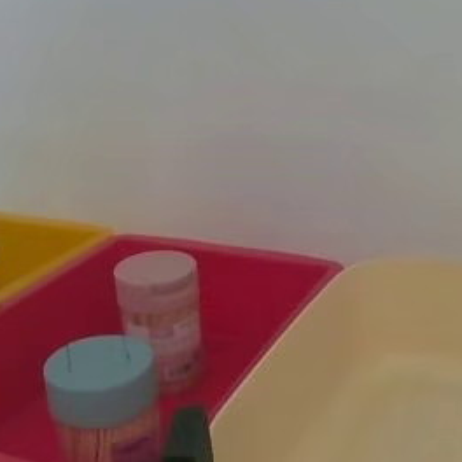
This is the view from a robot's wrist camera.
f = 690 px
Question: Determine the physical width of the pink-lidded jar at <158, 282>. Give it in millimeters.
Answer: ~45 mm

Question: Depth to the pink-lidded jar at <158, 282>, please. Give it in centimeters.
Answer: ~39.5 cm

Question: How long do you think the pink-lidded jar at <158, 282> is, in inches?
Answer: ~3.5 in

